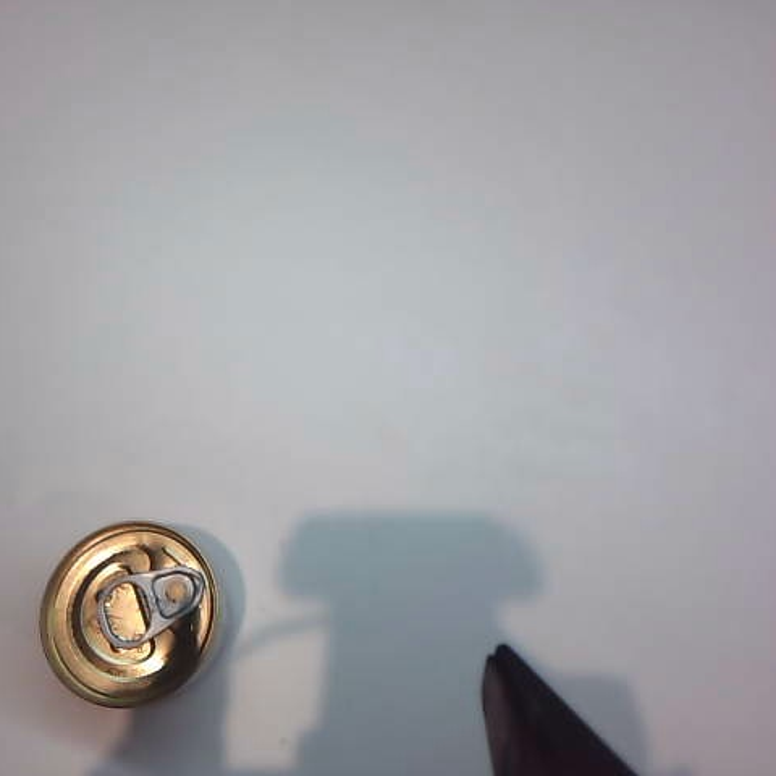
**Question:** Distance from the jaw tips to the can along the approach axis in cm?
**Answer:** 9.4 centimetres

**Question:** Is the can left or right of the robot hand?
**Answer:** Left

